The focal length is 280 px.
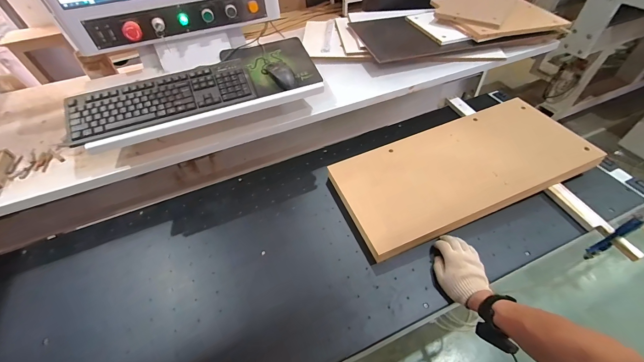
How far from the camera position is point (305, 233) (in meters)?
0.755

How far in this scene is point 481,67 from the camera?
987mm

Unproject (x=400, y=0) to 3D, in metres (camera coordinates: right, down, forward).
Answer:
(0.342, -0.780, 1.212)

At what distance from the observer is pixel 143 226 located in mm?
824

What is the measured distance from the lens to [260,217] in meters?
0.790

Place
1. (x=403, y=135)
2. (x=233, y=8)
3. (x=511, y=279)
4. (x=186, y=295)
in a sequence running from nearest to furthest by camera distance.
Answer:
(x=186, y=295), (x=233, y=8), (x=403, y=135), (x=511, y=279)

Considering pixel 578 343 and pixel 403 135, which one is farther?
pixel 403 135

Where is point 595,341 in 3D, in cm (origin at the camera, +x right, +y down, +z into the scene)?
(35.2, 20.8, 35.9)

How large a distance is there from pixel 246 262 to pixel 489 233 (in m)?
0.634

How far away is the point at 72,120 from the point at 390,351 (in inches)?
58.34

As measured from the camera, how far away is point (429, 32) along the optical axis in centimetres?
103.6

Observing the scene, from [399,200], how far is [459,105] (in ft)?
1.689

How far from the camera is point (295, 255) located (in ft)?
2.391

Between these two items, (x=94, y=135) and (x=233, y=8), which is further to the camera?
(x=233, y=8)

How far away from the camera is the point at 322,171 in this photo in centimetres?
88.5

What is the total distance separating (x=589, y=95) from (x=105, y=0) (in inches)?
108.55

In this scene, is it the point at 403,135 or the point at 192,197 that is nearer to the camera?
the point at 192,197

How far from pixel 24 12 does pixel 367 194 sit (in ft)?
6.883

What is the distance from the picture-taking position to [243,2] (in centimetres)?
76.6

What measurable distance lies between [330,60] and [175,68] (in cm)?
49.4

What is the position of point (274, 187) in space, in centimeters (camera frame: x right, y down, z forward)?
(-14.2, 2.0, 84.9)

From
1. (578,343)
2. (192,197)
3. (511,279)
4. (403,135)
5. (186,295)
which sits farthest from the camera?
(511,279)

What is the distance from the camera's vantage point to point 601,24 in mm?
1649
